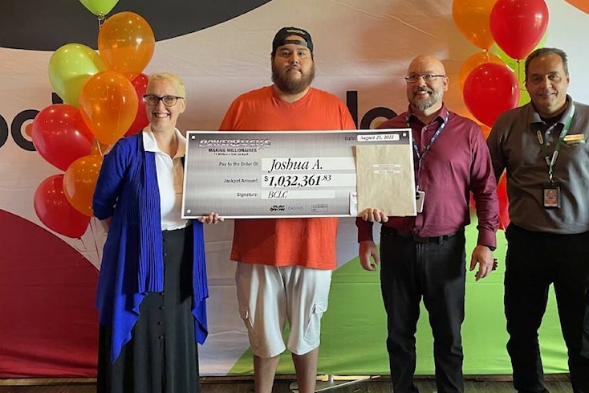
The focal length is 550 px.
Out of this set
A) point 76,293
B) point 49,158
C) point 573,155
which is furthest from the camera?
point 76,293

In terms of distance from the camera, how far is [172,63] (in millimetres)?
2849

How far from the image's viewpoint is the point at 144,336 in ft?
6.80

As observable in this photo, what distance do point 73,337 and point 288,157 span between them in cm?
170

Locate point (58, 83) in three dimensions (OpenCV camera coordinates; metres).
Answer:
(-1.03, -0.49, 2.43)

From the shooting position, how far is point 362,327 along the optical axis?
115 inches

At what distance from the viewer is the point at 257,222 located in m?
2.25

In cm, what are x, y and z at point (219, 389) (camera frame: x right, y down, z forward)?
(-40, 102, 290)

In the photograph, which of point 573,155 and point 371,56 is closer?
point 573,155

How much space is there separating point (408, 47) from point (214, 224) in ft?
4.49

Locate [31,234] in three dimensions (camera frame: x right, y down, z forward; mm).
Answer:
(-1393, 201, 2962)

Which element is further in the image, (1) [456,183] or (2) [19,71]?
(2) [19,71]

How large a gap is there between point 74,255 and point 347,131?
170 cm

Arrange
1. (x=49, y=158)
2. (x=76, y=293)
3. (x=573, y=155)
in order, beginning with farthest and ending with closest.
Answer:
1. (x=76, y=293)
2. (x=49, y=158)
3. (x=573, y=155)

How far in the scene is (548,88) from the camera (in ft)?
6.87

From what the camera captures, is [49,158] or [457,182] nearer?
[457,182]

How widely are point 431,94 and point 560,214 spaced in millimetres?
698

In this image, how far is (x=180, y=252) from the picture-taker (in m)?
2.13

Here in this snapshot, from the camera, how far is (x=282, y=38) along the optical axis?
2.23 meters

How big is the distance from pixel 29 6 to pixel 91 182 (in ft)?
3.92

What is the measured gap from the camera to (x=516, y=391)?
2.79 metres

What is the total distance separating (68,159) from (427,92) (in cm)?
161

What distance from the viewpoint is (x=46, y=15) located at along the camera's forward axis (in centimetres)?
287
